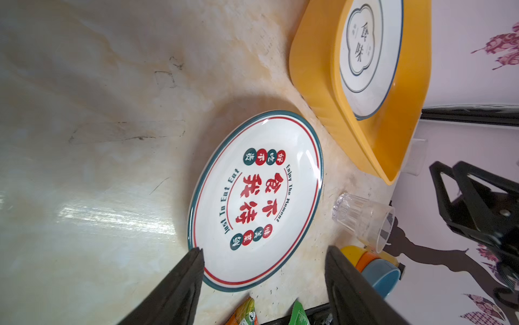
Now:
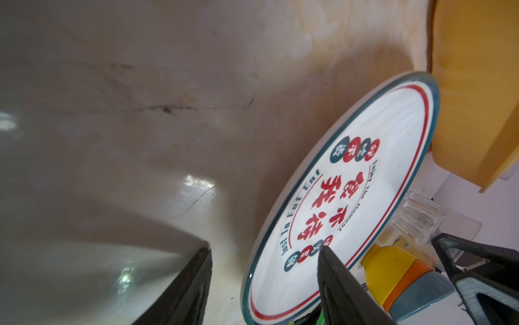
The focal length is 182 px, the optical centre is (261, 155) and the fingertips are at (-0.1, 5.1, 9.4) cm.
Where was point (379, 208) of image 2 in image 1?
[306, 203]
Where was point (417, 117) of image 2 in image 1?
[303, 135]
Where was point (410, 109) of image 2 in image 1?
[292, 130]
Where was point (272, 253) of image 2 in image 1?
[215, 230]
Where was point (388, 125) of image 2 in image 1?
[284, 141]
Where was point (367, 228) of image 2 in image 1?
[301, 220]
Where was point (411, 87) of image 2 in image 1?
[280, 117]
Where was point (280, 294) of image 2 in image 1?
[234, 268]
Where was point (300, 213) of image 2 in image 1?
[232, 200]
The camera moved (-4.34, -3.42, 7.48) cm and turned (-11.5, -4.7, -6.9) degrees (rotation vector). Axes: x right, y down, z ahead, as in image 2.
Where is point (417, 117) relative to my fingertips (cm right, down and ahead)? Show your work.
Match in image 1: (303, 135)
Lens distortion: small
Corrected for the turn = (303, 135) rotated by (11.5, 4.7, 6.9) degrees = (326, 102)
Disparity in x = 326 - 417 = -91 px
Pixels from centre = 326 - 261 = 65 px
Depth = (focal length * move right - pixels from centre * move ahead) / disparity = (182 * (-4.34) - 65 * 7.48) / (-91) = (-789.88 - 486.2) / (-91) = -1276.08 / (-91) = 14.0 cm
Right of the camera: about 12.0 cm
Down from the camera: about -2.7 cm
Offset = (right, down, depth) - fingertips = (12.0, -2.7, 14.0) - (-0.1, 5.1, 9.4) = (12.1, -7.8, 4.6) cm
Between the fingers? no
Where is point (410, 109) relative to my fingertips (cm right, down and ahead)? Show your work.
Match in image 1: (292, 130)
Lens distortion: small
Corrected for the turn = (292, 130) rotated by (11.5, 4.7, 6.9) degrees = (315, 96)
Disparity in x = 315 - 410 = -95 px
Pixels from centre = 315 - 261 = 54 px
Depth = (focal length * move right - pixels from centre * move ahead) / disparity = (182 * (-4.34) - 54 * 7.48) / (-95) = (-789.88 - 403.92) / (-95) = -1193.8 / (-95) = 12.6 cm
Right of the camera: about 10.4 cm
Down from the camera: about -2.9 cm
Offset = (right, down, depth) - fingertips = (10.4, -2.9, 12.6) - (-0.1, 5.1, 9.4) = (10.5, -8.0, 3.2) cm
Between the fingers? no
